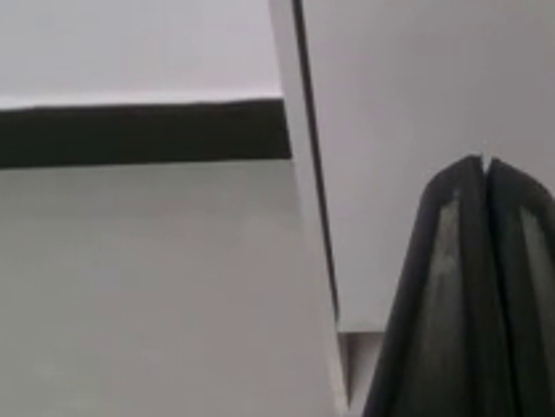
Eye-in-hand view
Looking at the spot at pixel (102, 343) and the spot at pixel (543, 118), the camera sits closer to the spot at pixel (543, 118).
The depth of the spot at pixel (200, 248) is 652 mm.
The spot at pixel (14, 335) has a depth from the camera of 631 mm.
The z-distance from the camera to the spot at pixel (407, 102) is 331 mm.
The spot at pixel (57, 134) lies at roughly 673 mm from the camera.
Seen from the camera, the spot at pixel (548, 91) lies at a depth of 324 mm.
